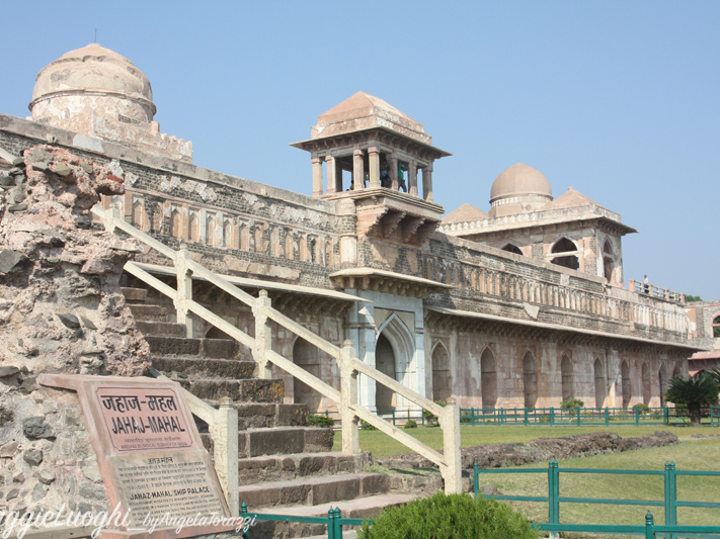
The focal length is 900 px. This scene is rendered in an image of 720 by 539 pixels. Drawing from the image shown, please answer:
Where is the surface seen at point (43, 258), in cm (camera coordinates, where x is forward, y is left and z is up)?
(605, 214, 8)

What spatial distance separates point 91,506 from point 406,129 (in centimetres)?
2293

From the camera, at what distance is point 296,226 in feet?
74.6

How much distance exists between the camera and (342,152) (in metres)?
26.8

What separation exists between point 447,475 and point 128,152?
12.5 metres

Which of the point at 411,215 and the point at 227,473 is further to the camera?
the point at 411,215

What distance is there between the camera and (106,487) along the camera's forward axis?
5.13 m

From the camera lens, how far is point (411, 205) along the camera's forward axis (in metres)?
25.3

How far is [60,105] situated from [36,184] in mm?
20399

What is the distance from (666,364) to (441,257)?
951 inches

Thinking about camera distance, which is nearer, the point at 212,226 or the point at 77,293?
the point at 77,293

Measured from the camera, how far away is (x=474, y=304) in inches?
1203

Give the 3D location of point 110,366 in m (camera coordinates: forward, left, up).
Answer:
(6.15, 1.71, -0.67)

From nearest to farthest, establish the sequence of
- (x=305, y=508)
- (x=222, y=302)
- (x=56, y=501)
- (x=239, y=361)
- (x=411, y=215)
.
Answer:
(x=56, y=501)
(x=305, y=508)
(x=239, y=361)
(x=222, y=302)
(x=411, y=215)

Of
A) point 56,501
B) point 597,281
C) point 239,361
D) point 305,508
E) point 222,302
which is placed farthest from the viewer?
point 597,281

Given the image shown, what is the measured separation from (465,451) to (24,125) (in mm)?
9917

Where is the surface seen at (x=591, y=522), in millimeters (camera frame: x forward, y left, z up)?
(9360, -2412, -2633)

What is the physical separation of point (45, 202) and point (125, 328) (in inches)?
41.7

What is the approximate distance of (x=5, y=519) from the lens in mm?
5530

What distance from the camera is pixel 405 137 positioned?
2673cm

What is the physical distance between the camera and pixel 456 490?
25.8 ft

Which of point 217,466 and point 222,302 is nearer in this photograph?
point 217,466

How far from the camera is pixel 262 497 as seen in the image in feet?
23.0
